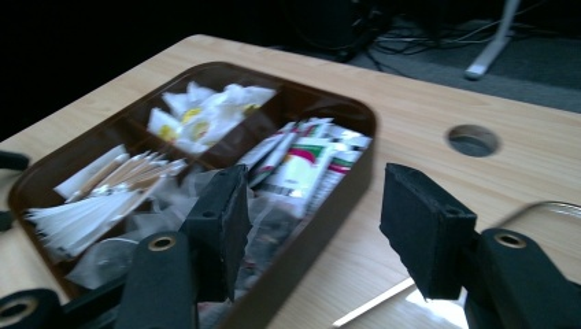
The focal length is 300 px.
Is the printed packets at (x=302, y=161) at a shallower depth than point (x=448, y=148)?
Answer: Yes.
Tell me how far it is between the printed packets at (x=302, y=161) and point (x=491, y=183).
Answer: 172 millimetres.
Which is the far one, point (x=406, y=246) or point (x=491, y=183)?
Answer: Point (x=491, y=183).
Tell me how far into the scene point (x=536, y=145) sits, measured from the camera.
Answer: 287 millimetres.
Which of point (x=265, y=285) and point (x=328, y=209) is at the greater distance from the camera?
Answer: Point (x=328, y=209).
So how far away from us is point (x=58, y=150) in this picture?
Answer: 284 millimetres.
